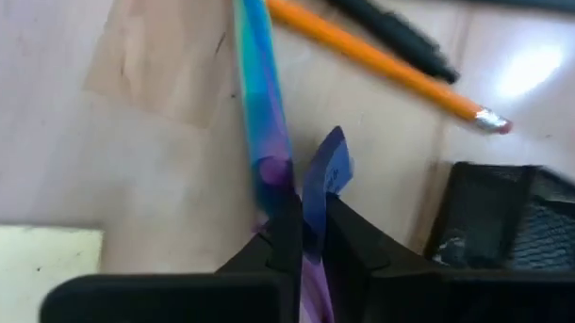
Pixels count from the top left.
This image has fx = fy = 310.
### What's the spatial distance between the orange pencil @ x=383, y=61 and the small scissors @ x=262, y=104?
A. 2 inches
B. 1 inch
A.

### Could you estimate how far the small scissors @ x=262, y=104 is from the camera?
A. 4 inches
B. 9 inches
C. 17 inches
A.

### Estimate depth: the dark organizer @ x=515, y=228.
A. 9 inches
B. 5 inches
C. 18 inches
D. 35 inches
B.

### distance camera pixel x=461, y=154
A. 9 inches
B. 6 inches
B.

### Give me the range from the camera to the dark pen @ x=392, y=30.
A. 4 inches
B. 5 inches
B.

